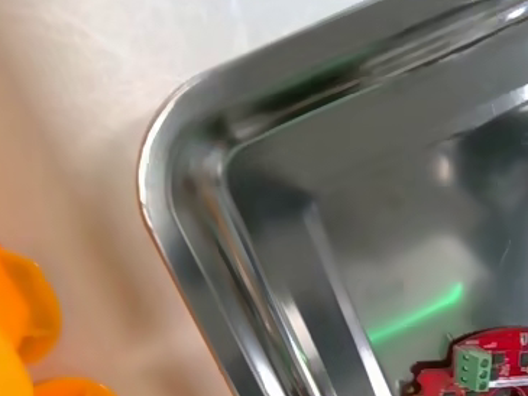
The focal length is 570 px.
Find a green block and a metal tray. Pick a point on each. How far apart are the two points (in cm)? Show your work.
Green block: at (469, 367), depth: about 24.1 cm
Metal tray: at (327, 216), depth: about 22.6 cm
Offset in the image plane: about 8.8 cm
Depth offset = 24.1 - 22.6 = 1.5 cm
Straight-line distance = sqrt(offset in the image plane^2 + depth offset^2) = sqrt(8.8^2 + 1.5^2) = 8.9 cm
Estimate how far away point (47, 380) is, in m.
0.232
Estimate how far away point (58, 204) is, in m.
0.213
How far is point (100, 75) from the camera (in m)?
0.201
